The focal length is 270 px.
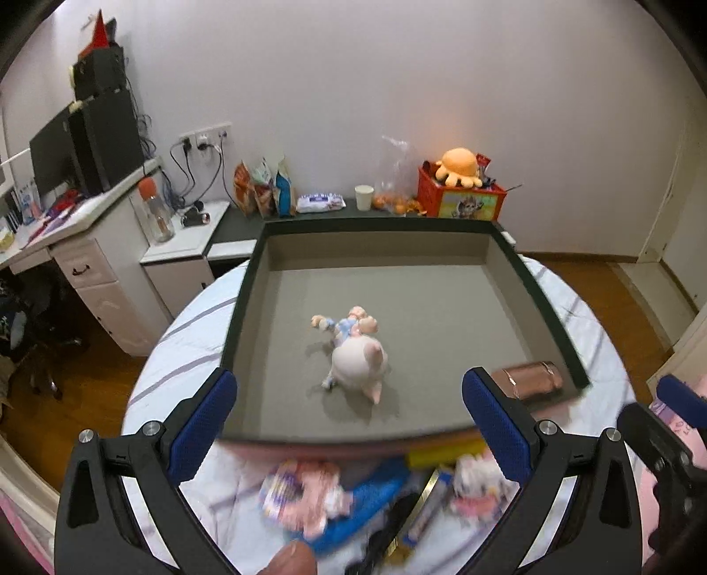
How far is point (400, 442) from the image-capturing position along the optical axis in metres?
0.142

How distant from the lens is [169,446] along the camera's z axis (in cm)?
5.6

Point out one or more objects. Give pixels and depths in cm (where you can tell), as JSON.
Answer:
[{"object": "rose-gold cylinder", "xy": [530, 378], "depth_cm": 16.4}, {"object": "dark-rimmed tray", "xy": [548, 312], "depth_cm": 19.9}, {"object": "desk", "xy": [66, 230]}]

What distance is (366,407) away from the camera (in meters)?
0.203

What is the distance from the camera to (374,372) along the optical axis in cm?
18.4

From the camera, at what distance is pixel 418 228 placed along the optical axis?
31.6 cm

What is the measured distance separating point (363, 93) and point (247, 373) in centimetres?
103.2

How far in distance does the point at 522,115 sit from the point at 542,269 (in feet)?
3.495

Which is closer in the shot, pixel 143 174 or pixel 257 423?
pixel 257 423

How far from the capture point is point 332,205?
1.046 m

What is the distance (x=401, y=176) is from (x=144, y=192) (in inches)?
38.56

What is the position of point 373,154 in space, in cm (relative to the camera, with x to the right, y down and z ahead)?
(10.8, -55.9, 100.7)

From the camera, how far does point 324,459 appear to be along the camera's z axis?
163 millimetres

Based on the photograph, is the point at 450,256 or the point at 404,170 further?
the point at 404,170

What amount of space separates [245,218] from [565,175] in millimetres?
1677

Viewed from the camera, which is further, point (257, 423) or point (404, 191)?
point (404, 191)

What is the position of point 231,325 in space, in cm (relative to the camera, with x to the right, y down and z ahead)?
(-9.1, 2.7, 20.1)

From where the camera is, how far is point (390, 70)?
30.00 inches
